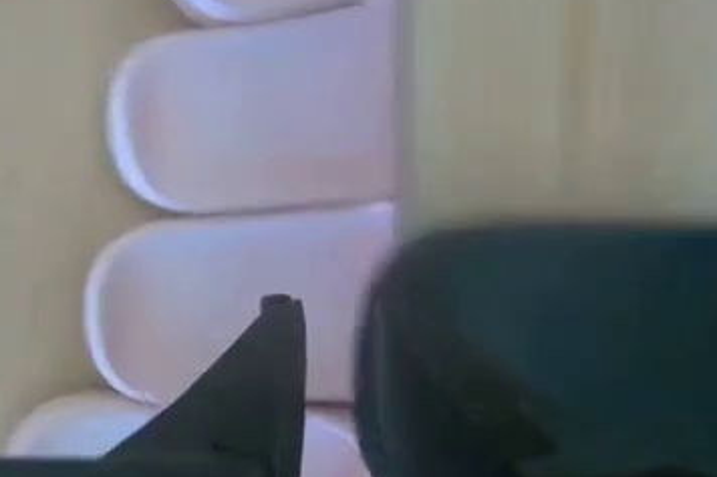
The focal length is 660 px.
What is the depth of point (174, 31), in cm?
29.8
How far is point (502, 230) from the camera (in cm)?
18.1
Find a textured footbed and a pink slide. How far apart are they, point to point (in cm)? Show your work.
Textured footbed: pixel (79, 425), depth ≈ 27.1 cm
Pink slide: pixel (248, 107), depth ≈ 28.9 cm
Difference across the image ≈ 15.2 cm
Depth difference = 28.9 − 27.1 = 1.8 cm
Straight-line distance = √(difference across the image² + depth difference²) = √(15.2² + 1.8²) = 15.3 cm
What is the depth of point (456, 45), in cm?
18.3
